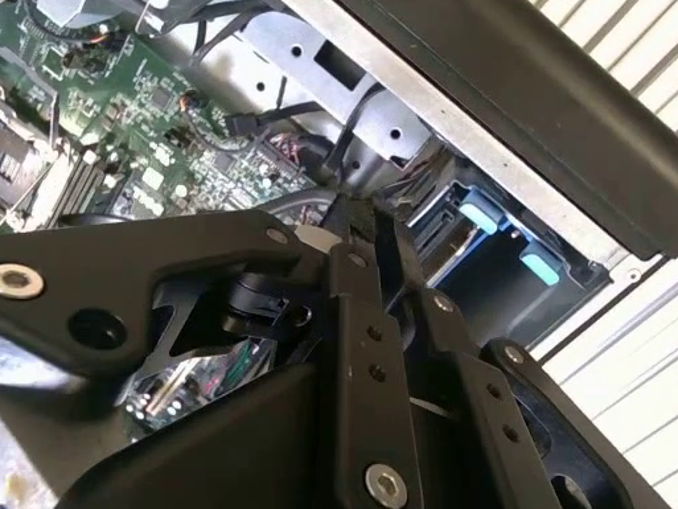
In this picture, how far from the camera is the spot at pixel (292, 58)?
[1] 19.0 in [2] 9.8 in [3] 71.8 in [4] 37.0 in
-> 2
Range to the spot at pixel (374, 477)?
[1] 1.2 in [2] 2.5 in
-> 2
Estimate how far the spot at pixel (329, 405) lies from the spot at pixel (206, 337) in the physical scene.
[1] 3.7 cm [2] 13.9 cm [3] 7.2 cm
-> 1
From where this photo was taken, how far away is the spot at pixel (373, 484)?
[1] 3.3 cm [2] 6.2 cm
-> 2
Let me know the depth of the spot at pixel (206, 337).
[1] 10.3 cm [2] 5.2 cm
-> 1
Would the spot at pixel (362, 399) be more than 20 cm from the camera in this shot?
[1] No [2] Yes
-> 1
